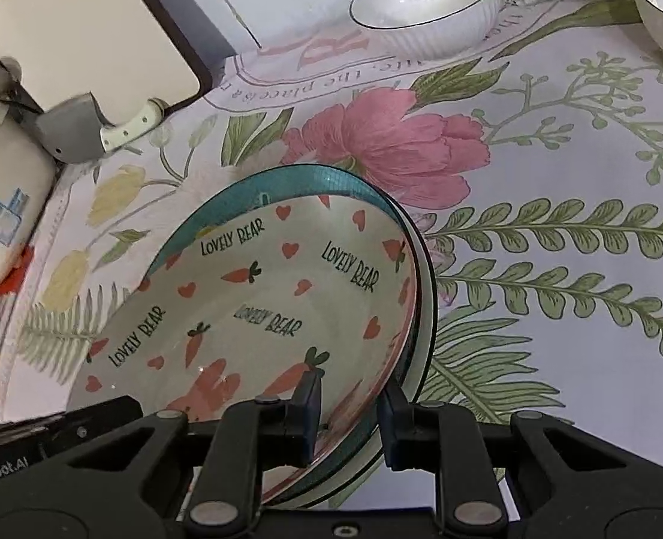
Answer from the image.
Tell me the distance from the viewpoint to the spot at x=288, y=333.
=> 204mm
Is the spot at x=418, y=153 nearer to the camera than the spot at x=156, y=131, or the other way round?
=> the spot at x=418, y=153
Estimate how far from the lens the spot at x=377, y=8 is.
=> 324mm
Tell me the distance between the camera and the spot at x=220, y=240.
=> 256mm
Could you tell me how far apart the spot at x=288, y=333 and the spot at x=377, y=8 really are?
=> 280mm
Let me check the distance from the spot at x=295, y=353 to the spot at x=105, y=396.
=> 113mm
How far do you reckon the spot at x=418, y=153 is from the spot at x=220, y=240?
=> 140mm
Estimate the camera's range to the spot at x=295, y=353.
=> 192mm
